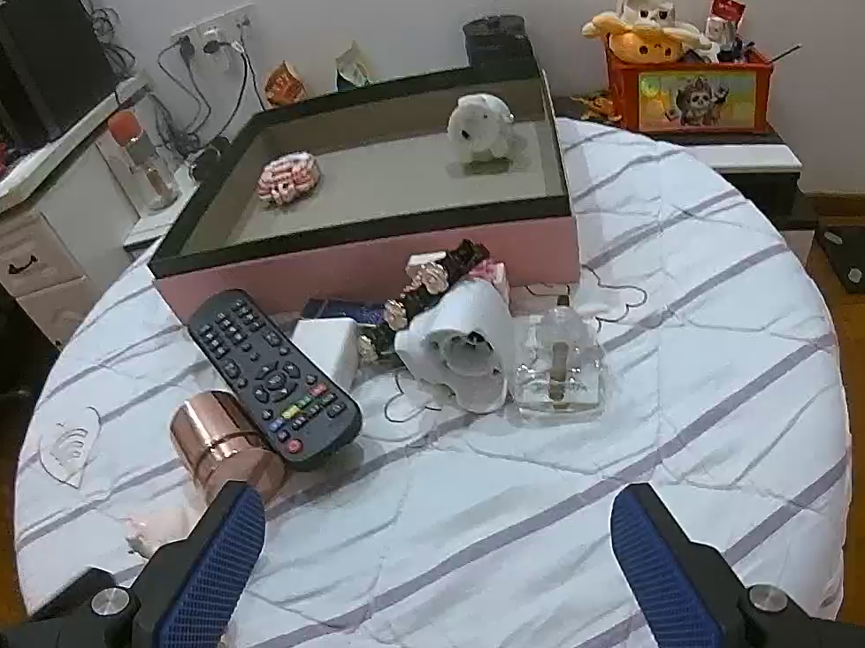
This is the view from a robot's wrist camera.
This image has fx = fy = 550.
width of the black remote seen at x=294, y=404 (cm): 4.2
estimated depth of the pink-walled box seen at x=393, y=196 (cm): 41.1
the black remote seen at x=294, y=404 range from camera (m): 0.261
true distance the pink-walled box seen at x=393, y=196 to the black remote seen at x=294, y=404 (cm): 21.2
